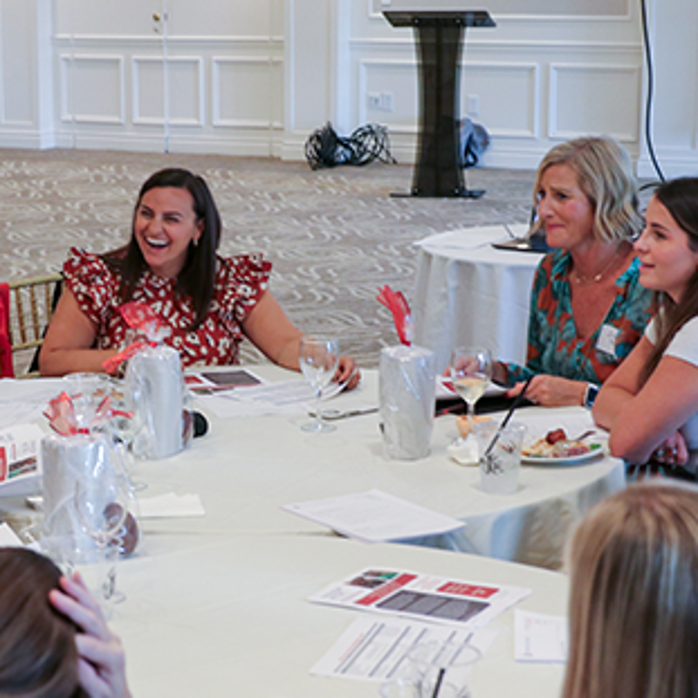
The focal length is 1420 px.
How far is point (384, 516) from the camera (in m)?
2.547
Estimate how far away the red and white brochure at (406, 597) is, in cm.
215.8
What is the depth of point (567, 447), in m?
2.887
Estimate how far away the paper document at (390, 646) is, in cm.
199.7
